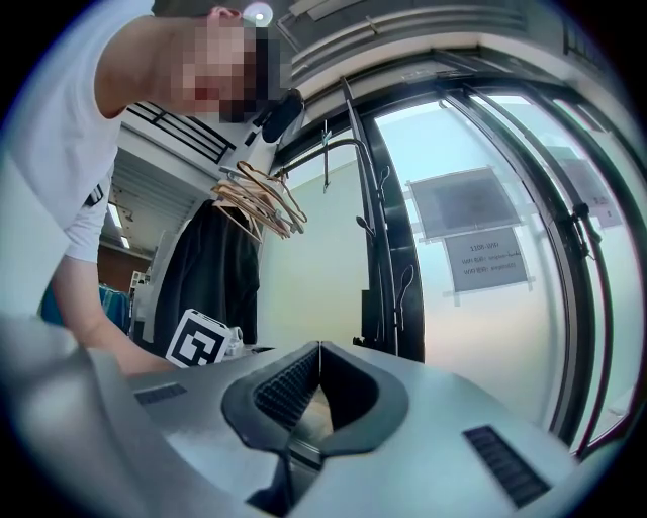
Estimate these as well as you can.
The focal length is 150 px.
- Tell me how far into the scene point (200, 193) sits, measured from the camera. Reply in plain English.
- 162.9 cm, roughly.
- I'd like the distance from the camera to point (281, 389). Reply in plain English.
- Roughly 6.4 cm from the viewpoint.
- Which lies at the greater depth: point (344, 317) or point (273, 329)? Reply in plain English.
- Point (273, 329) is more distant.
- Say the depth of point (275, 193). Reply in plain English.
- Maybe 60.6 cm.
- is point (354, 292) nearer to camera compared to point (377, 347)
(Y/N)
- N
